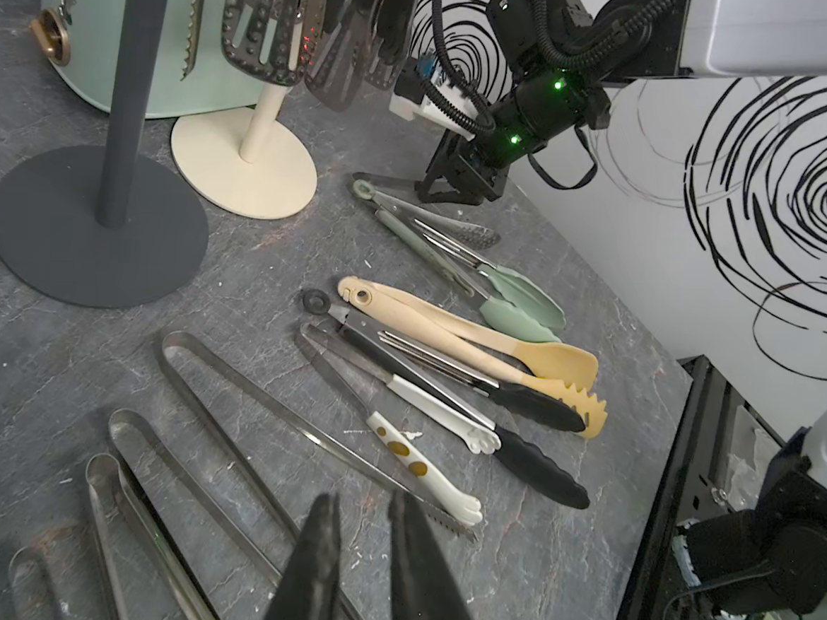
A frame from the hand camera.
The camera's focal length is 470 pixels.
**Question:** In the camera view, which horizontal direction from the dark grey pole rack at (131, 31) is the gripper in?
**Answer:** right

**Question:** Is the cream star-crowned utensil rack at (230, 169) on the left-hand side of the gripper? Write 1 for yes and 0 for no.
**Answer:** 1

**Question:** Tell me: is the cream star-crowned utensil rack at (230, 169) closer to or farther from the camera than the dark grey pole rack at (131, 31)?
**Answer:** farther

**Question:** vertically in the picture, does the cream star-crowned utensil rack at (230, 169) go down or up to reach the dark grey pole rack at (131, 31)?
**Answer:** up

